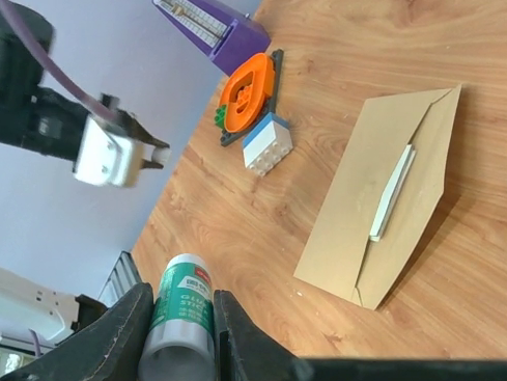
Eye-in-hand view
Input: Tell me how wide the white toy brick is. In cm, please. Return JSON.
Output: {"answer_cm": 8.1}
Input: Tell me the distance between the white toy brick at (268, 145) and the glue stick at (176, 364). In cm, please. Return JSON.
Output: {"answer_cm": 51.8}
